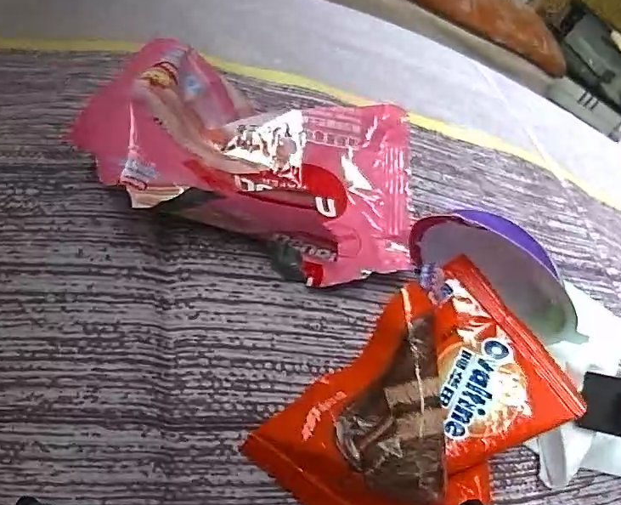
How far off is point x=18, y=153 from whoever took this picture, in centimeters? 16.6 cm.
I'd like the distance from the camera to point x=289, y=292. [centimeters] 17.2 cm.
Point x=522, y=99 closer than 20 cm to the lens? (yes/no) No.
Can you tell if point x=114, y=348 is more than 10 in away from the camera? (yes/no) No.
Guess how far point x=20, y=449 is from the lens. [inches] 4.3 in.
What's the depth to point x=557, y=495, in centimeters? 16.9 cm.
